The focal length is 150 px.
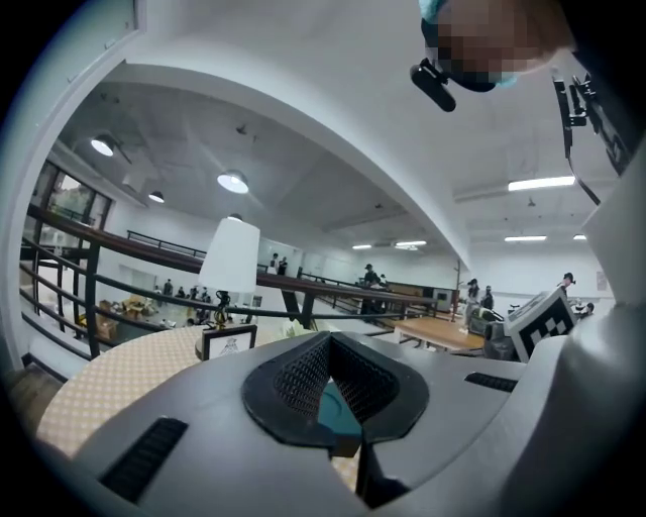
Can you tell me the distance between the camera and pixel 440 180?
240.9 cm

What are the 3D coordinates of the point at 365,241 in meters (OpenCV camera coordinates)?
(1.474, -0.593, 5.560)

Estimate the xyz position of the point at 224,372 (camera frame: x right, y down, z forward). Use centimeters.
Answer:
(-4.3, 4.9, 4.9)

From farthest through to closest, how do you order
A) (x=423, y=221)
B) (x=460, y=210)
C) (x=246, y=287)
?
(x=460, y=210), (x=423, y=221), (x=246, y=287)

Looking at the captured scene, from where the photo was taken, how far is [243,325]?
1.178 ft

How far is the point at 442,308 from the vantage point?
2432mm

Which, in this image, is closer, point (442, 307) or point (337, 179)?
point (442, 307)

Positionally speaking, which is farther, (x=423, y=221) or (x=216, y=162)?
(x=216, y=162)

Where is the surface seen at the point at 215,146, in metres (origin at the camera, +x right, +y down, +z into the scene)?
(-2.209, -2.217, 2.254)

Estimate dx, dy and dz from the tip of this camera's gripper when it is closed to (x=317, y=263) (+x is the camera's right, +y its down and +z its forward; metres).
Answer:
(-0.307, 0.127, 5.080)

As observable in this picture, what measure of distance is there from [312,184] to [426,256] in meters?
4.326

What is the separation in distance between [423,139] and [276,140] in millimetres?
2502

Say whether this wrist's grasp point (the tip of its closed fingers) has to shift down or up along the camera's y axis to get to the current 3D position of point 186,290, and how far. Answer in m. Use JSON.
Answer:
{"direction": "down", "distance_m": 0.952}

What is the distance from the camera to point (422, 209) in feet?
5.768

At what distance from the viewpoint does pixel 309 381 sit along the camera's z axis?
0.238ft

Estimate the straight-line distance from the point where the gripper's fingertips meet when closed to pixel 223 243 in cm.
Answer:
34.2

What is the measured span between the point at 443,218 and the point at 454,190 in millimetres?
1149

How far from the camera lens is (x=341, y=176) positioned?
2.963 meters

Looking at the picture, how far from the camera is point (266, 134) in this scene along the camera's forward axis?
209.9 centimetres

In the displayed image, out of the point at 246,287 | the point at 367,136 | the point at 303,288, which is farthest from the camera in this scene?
the point at 367,136

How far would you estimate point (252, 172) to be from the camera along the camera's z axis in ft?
10.149

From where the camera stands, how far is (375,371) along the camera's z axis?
6.2cm

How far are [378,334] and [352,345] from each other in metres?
1.538

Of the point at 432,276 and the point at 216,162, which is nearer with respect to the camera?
the point at 216,162

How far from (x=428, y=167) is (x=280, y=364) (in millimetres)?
3164

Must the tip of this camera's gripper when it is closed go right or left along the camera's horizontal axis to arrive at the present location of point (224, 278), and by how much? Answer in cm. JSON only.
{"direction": "left", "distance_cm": 24.2}

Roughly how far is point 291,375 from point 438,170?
3609mm
